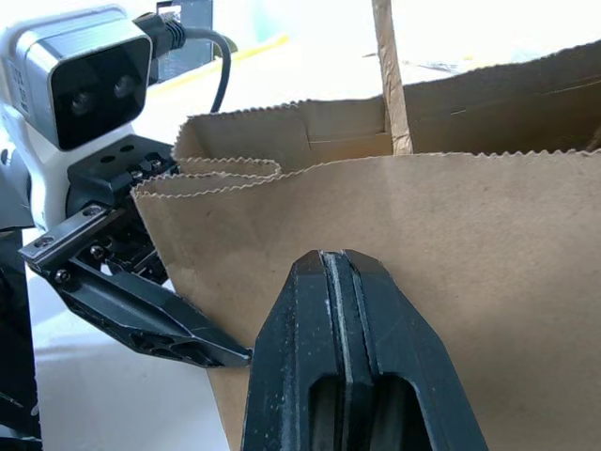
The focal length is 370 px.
i need the depth for the surface at column 225, row 269
[cm] Answer in a sentence.
The depth is 11.5 centimeters.
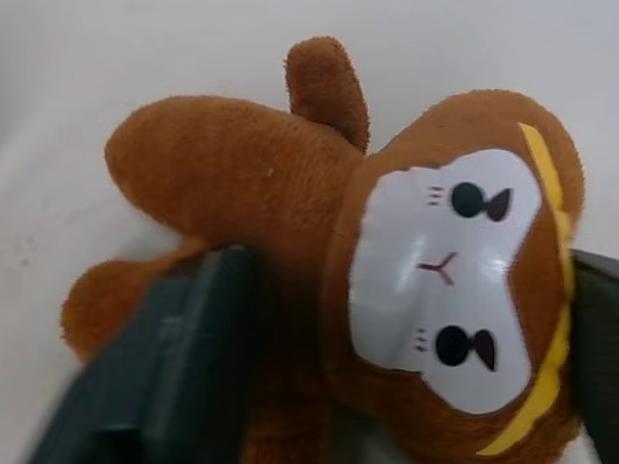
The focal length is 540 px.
i need the depth for the surface at column 464, row 221
[cm] Answer in a sentence.
The depth is 8.6 centimeters.
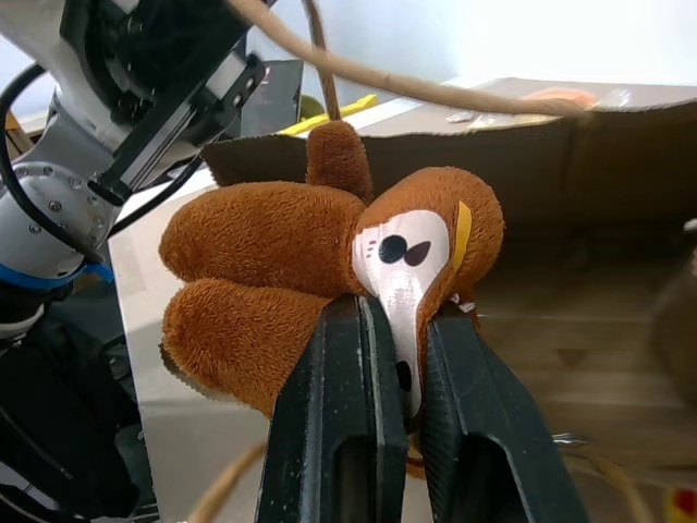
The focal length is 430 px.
i need the depth for the surface at column 233, row 92
[cm] Answer in a sentence.
The depth is 18.1 centimeters.
